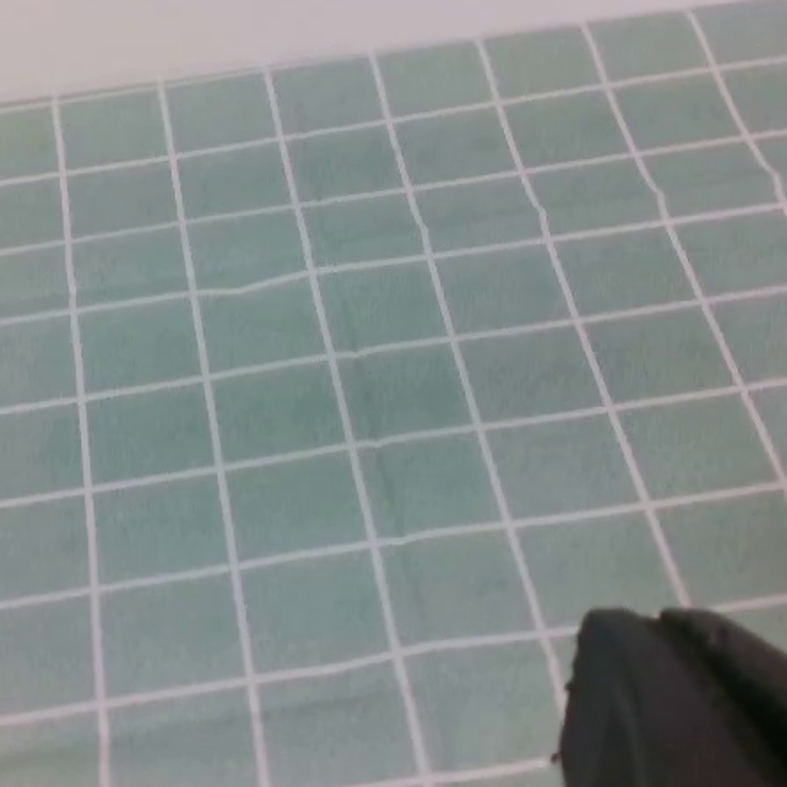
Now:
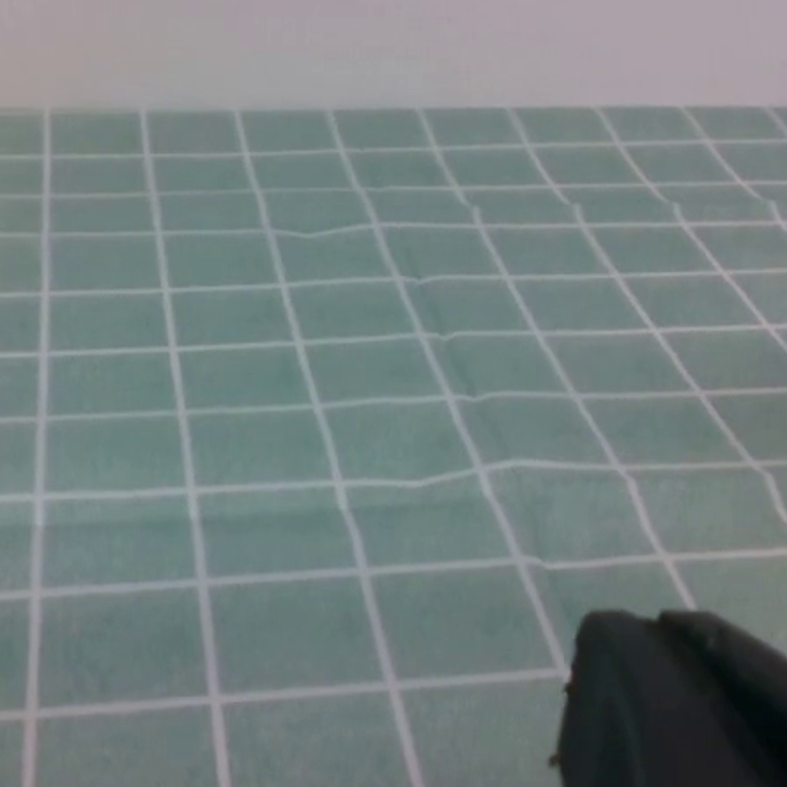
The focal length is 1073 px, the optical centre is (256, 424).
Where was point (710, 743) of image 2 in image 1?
on the gripper
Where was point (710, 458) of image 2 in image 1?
hidden
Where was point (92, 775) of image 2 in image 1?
out of view
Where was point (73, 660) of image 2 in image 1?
out of view
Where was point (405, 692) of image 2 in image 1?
out of view
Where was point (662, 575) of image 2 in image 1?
out of view
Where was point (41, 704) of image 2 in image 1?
out of view
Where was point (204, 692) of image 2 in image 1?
out of view
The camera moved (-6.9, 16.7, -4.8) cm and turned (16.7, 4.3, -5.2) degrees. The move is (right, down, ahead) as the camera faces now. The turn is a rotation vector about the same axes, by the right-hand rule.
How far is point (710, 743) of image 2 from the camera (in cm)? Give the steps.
Same point in image 1: it moves with the camera, so can't triangulate
Depth: about 8.5 cm
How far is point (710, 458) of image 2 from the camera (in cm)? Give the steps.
Same point in image 1: hidden, so can't triangulate
Depth: about 39.4 cm
